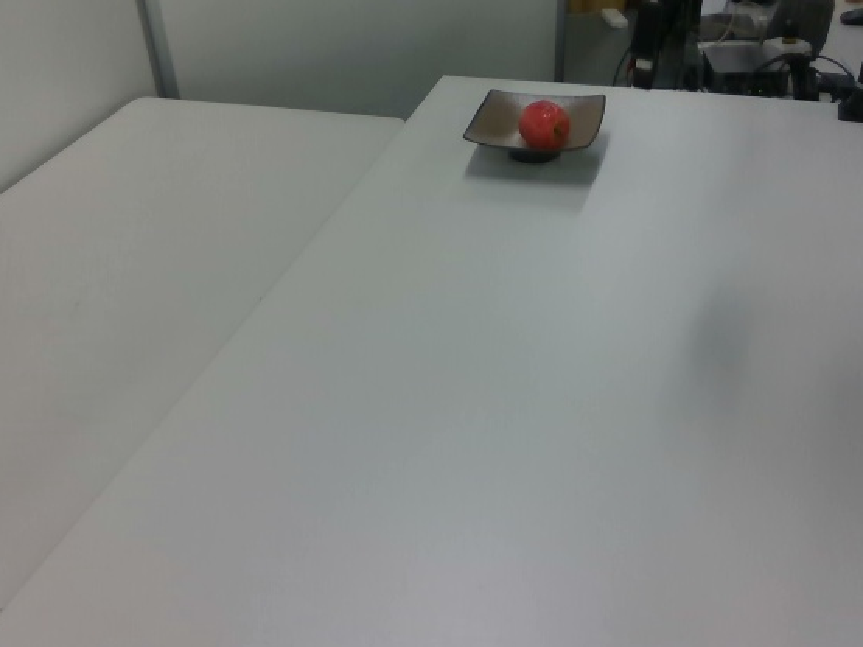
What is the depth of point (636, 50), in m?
1.035
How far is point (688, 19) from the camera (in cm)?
108.7
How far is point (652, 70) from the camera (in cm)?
106.2
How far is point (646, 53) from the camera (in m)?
1.030
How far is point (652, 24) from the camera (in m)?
1.014
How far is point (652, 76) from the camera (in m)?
1.065
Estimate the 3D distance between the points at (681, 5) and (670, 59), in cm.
10.7
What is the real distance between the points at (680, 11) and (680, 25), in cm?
8.1
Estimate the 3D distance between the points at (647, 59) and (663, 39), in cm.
2.6
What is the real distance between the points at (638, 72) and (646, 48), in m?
0.037
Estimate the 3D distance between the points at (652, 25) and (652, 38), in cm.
1.3
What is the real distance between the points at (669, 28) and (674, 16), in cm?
1.4
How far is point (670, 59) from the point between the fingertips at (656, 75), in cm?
4.4
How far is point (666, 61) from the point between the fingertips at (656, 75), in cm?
4.4
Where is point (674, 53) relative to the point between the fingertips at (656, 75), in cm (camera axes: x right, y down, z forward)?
2.6, -3.2, 2.1
